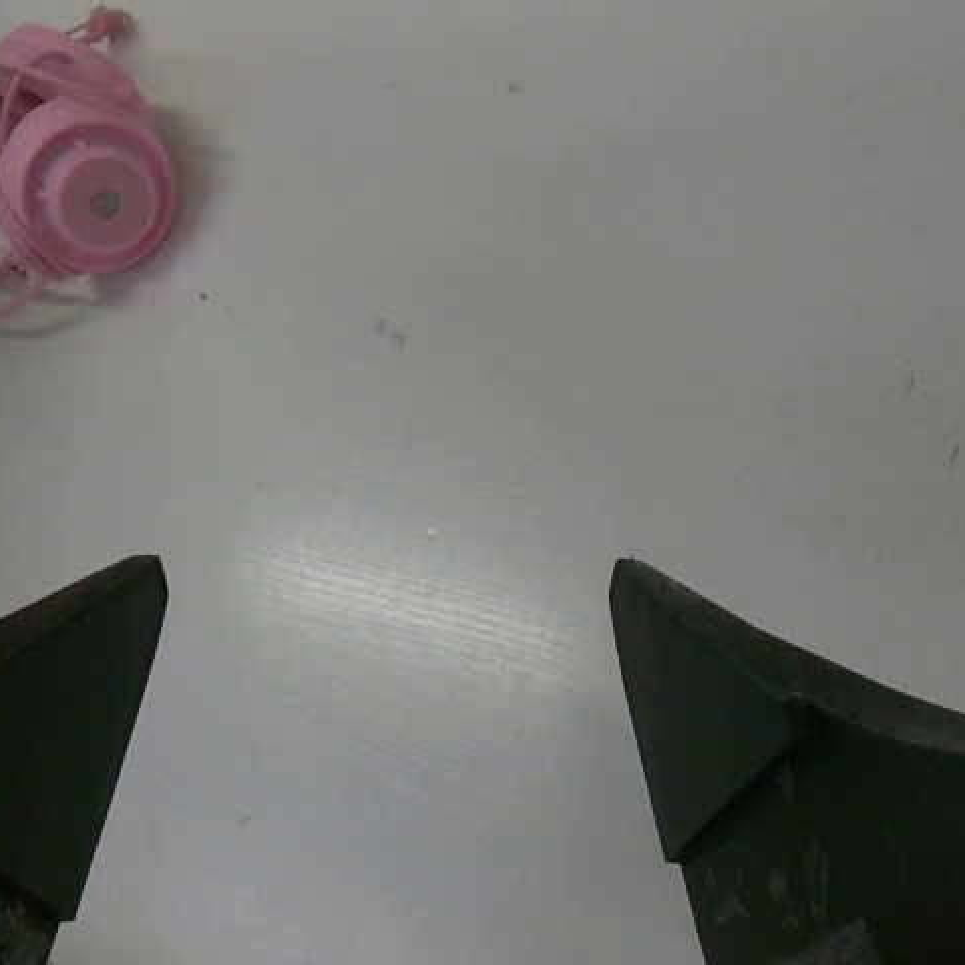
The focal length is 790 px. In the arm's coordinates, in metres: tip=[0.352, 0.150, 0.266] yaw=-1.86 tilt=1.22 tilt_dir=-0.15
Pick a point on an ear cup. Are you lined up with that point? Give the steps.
Ear cup: at (85, 171)
Going straight down, the gripper lands at: (586, 675)
Error right in the image ≈ -0.260 m
Error up in the image ≈ 0.288 m
Image right, in the arm's axes = (cos(yaw), sin(yaw)) = (cos(-1.86), sin(-1.86)) = (-0.285, -0.958)
Image up, in the arm's axes = (-sin(yaw), cos(yaw)) = (0.958, -0.285)
Move = error right × image right + error up × image up = -0.260 × (-0.285, -0.958) + 0.288 × (0.958, -0.285) = (0.350, 0.167) m
New position = tip + move = (0.352, 0.150) + (0.350, 0.167) = (0.702, 0.317) m
Distance to move = √(0.350² + 0.167²) = 0.388 m
Lined up (within 0.02 m)? 0.388 ≥ 0.02, so no
